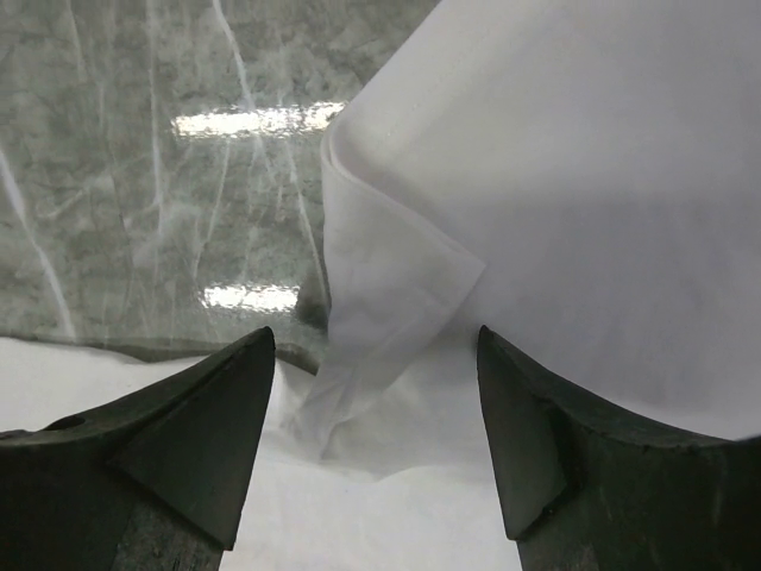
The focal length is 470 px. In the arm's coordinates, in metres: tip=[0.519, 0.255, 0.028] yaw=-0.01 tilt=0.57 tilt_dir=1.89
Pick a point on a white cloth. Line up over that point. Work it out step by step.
White cloth: at (542, 175)
Where the gripper would land: (378, 332)
Offset right in the image ~ 0.046 m
Offset up in the image ~ 0.052 m
Image right, in the arm's axes = (cos(yaw), sin(yaw)) = (cos(-0.01), sin(-0.01)) = (1.000, -0.010)
Image up, in the arm's axes = (-sin(yaw), cos(yaw)) = (0.010, 1.000)
Move = offset right * image right + offset up * image up = 0.046 * (1.000, -0.010) + 0.052 * (0.010, 1.000) = (0.047, 0.052) m
Goal = tip + move = (0.519, 0.255) + (0.047, 0.052) = (0.566, 0.307) m
Distance to move = sqrt(0.047**2 + 0.052**2) = 0.070 m
Lined up already (within 0.02 m)? 0.070 >= 0.02, so no
